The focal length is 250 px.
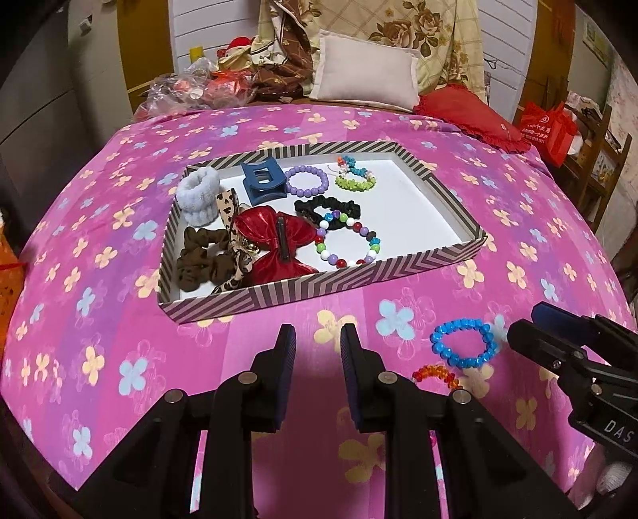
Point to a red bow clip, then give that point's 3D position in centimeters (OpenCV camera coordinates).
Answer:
(270, 244), at (-4.6, -2.3, 22.6)

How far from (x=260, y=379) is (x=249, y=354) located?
0.116 m

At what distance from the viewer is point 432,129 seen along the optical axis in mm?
498

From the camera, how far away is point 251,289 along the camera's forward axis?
175mm

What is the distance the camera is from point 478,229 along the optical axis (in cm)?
23.6

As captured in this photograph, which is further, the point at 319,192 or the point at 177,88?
the point at 177,88

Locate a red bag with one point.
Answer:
(552, 128)

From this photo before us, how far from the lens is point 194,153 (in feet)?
1.290

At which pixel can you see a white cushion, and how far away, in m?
(365, 73), 0.670 m

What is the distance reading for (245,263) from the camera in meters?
0.193

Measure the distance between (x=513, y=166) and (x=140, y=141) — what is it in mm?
981

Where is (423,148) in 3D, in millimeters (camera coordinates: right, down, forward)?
(215, -247, 431)

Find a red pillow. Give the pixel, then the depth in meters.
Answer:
(471, 114), 0.557 meters

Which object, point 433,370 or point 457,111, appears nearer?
point 433,370

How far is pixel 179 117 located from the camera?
572mm

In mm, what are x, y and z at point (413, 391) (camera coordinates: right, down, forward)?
(31, 40, 69)

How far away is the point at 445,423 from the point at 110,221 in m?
0.447

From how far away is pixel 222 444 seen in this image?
48 millimetres

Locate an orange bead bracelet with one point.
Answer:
(434, 369)

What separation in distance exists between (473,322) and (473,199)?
23.5 cm

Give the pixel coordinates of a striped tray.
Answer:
(319, 289)

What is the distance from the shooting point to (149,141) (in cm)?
45.0

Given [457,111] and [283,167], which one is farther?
[457,111]
